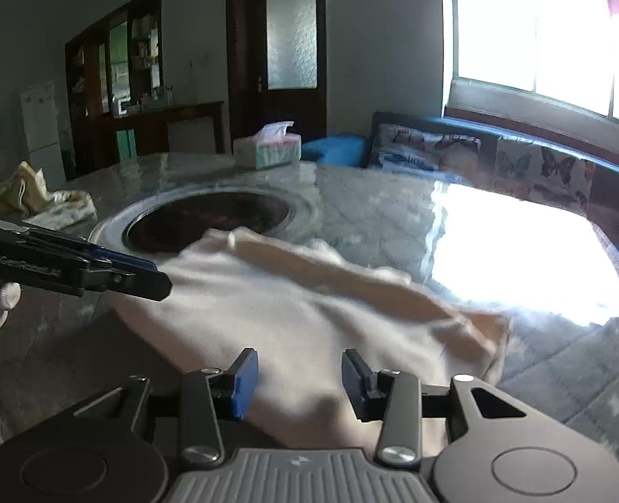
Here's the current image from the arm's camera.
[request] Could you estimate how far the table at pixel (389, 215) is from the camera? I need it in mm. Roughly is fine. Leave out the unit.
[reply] 440
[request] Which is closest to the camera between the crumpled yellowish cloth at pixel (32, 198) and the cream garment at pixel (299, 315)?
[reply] cream garment
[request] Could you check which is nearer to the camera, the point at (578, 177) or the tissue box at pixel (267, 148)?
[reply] tissue box at pixel (267, 148)
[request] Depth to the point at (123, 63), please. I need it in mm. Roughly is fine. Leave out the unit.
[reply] 3323
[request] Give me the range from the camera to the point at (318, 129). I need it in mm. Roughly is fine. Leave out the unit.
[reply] 2261
